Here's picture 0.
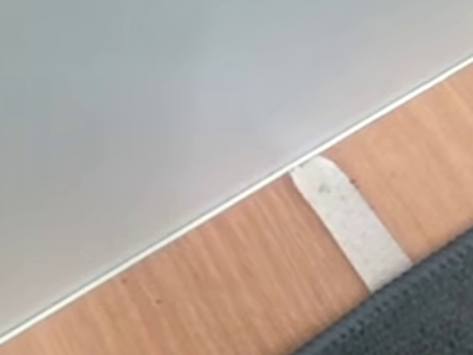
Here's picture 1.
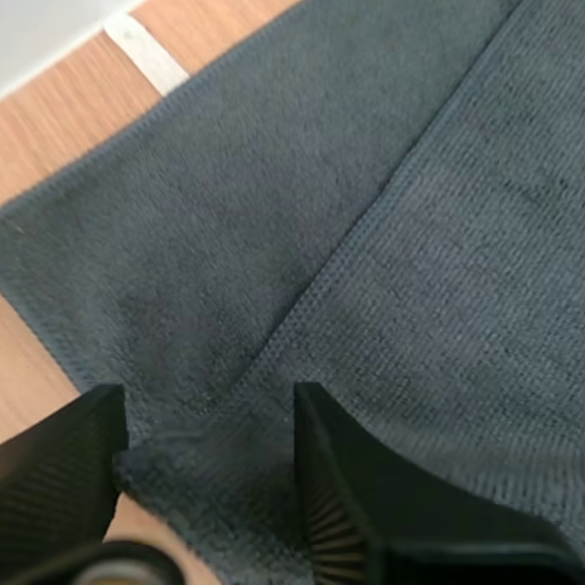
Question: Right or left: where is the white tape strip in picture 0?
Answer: Right

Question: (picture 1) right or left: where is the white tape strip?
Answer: Left

